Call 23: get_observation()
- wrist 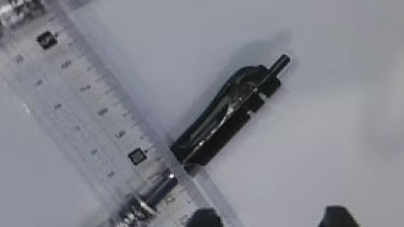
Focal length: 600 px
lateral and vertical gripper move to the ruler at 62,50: 6.5 centimeters to the left / 0.6 centimeters up
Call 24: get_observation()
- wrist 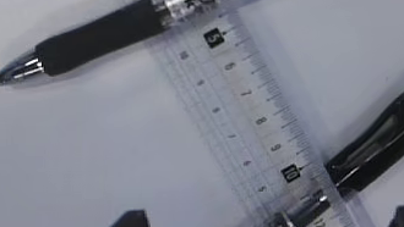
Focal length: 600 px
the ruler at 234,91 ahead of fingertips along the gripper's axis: 7.1 centimeters
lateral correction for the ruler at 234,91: 0.9 centimeters to the left
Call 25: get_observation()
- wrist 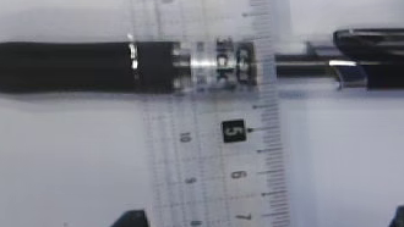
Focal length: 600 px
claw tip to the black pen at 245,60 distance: 3.5 centimeters
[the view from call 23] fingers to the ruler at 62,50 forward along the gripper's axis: 8.9 centimeters
